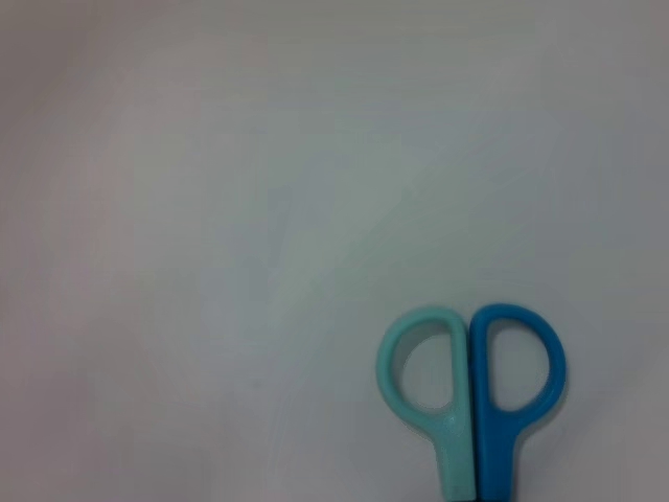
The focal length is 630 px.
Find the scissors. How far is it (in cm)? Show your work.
Position in the image: (484, 473)
Edge pixels: (386, 402), (557, 402)
Span in the image = 557 - 386 = 171 px
Actual span ~ 4.8 cm
Depth = focal length * actual span / span in the image = 630 * 4.8 / 171 = 17.7 cm
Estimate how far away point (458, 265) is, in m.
0.19
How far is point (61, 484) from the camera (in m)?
0.20
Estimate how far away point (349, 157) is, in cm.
19.7
